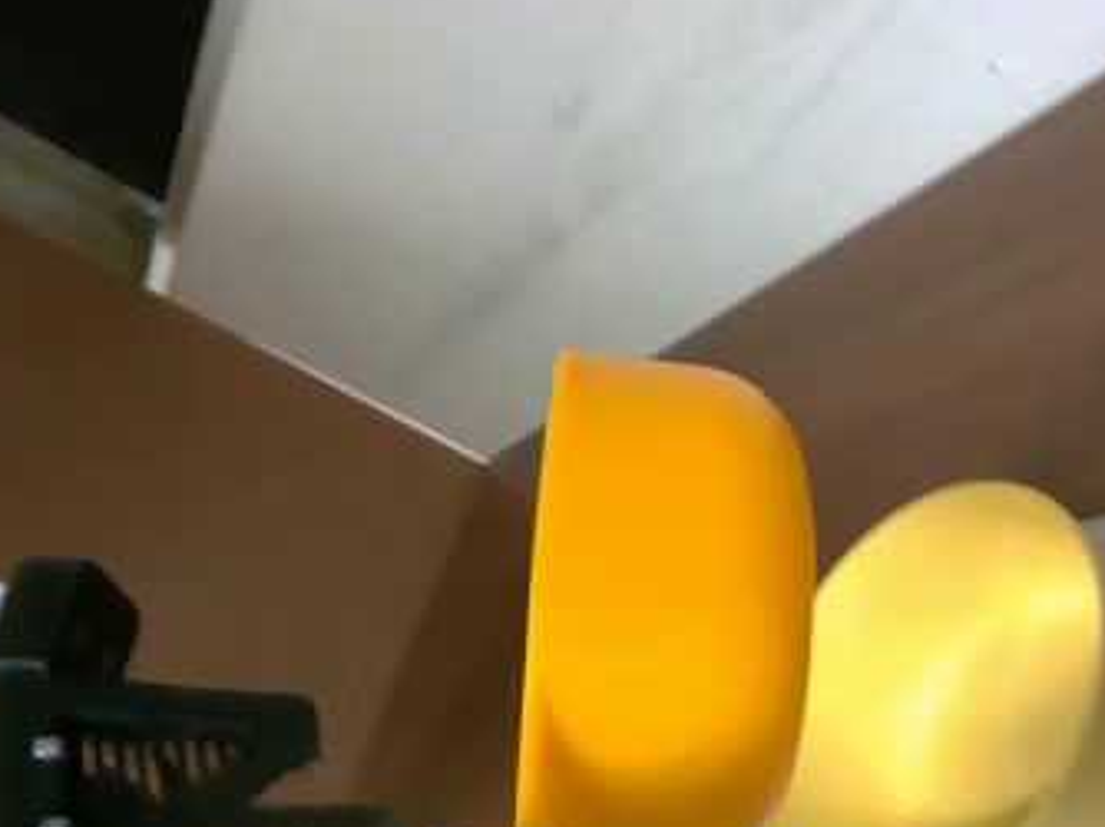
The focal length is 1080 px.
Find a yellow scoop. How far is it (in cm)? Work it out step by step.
Position in the image: (673, 564)
Opposite edges: (529, 609), (810, 631)
Span in pixels = √((810 - 529)² + (631 - 609)²) = 282 px
Physical span ≈ 3.1 cm
Depth = focal length · physical span / span in pixels = 1080 · 3.1 / 282 = 11.9 cm
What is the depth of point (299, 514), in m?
1.026
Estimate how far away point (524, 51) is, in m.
0.592
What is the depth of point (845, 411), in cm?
53.7
